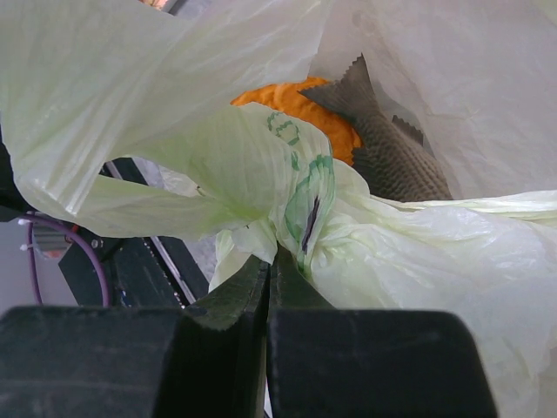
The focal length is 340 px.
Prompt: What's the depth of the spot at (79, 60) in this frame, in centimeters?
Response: 7.4 cm

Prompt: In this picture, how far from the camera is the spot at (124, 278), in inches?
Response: 14.6 in

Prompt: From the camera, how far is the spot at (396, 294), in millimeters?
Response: 95 mm

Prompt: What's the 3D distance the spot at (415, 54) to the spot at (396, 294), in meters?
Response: 0.234 m

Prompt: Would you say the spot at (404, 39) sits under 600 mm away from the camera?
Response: yes

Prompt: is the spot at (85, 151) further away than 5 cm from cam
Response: yes

